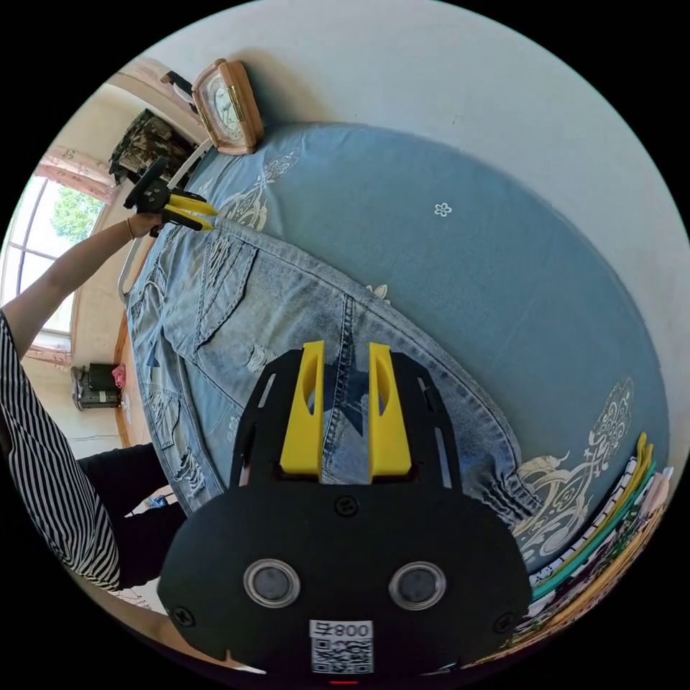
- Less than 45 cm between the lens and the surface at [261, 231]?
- Yes
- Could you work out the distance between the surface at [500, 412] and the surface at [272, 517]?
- 22 cm
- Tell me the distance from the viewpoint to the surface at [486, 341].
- 17 cm
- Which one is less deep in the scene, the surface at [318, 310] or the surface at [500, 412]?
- The surface at [500, 412]
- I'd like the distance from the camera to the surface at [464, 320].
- 18 cm
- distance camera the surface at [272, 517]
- 4 cm
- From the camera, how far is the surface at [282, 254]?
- 26 cm
